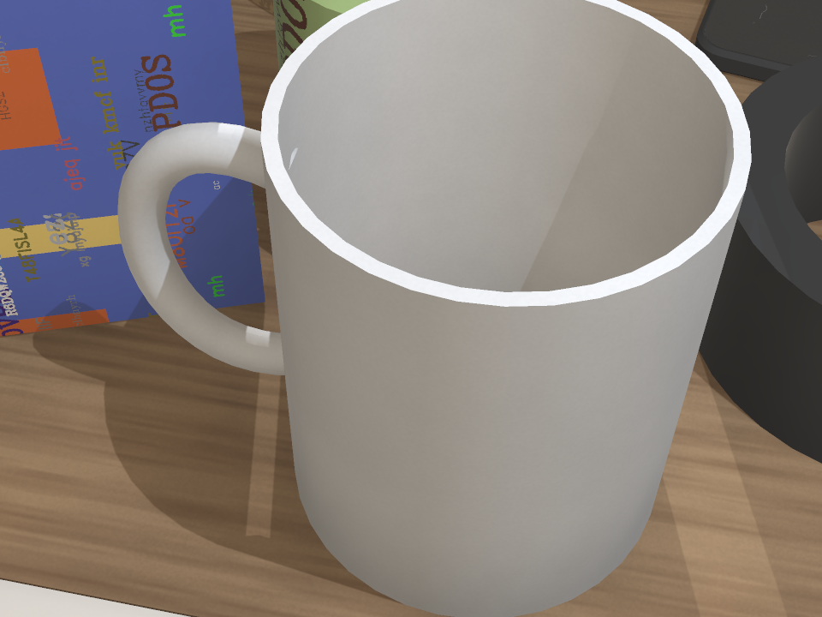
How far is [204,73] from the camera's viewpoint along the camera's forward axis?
27.5cm

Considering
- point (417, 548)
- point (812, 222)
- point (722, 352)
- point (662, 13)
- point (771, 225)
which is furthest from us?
point (662, 13)

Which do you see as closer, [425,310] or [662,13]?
[425,310]

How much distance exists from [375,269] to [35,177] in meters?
0.119

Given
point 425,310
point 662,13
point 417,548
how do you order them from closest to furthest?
point 425,310 → point 417,548 → point 662,13

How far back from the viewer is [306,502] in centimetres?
28.9

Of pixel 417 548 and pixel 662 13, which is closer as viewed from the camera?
pixel 417 548

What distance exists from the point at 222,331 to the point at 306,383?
49 mm

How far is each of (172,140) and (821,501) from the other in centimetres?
17.0

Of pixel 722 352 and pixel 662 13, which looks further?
pixel 662 13

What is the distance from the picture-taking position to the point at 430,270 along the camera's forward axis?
12.33 inches

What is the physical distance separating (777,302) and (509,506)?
0.085 meters

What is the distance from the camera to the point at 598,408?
224mm

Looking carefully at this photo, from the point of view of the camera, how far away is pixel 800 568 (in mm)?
286

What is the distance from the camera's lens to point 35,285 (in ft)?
1.032

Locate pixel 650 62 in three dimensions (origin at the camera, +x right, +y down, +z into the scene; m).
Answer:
(0.047, -0.048, 0.249)

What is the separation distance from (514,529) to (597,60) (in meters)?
0.095

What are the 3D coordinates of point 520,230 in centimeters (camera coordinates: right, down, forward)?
(2.6, -1.8, 30.3)

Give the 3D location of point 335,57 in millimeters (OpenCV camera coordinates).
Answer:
(-15, -48, 247)

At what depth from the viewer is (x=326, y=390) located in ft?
0.782

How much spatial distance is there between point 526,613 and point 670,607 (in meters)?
0.032

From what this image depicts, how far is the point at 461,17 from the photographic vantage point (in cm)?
25.7

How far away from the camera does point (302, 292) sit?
0.224 m
